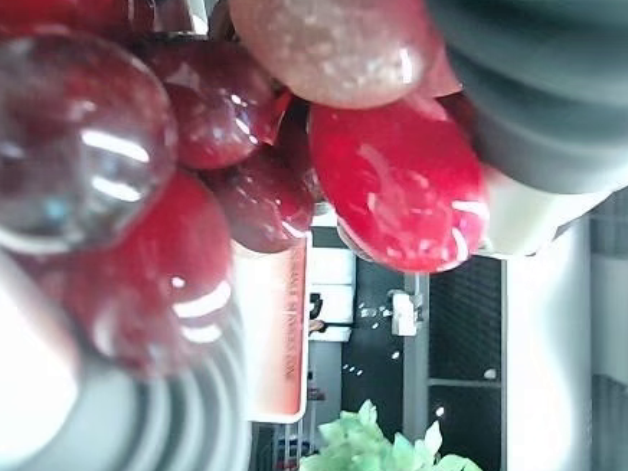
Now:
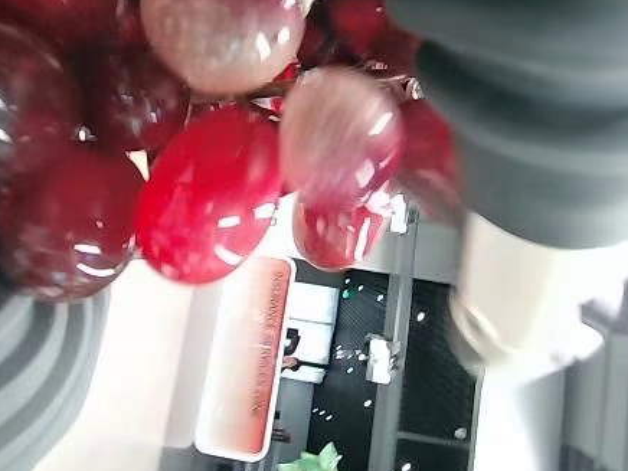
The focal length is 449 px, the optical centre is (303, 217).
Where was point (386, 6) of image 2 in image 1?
moved
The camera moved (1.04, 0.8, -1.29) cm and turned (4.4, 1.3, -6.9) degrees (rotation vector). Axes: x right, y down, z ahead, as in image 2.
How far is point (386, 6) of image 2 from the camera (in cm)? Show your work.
Match in image 1: it moved, so can't triangulate
Depth ≈ 8.6 cm
